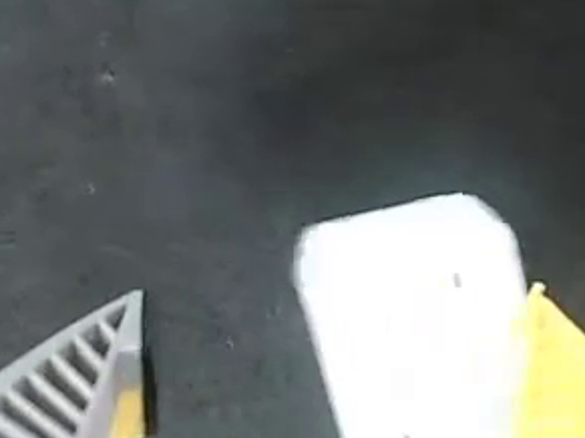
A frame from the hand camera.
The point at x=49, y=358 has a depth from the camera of 112 mm.
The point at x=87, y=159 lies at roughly 173 mm from the camera.
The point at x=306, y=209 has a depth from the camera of 169 mm.
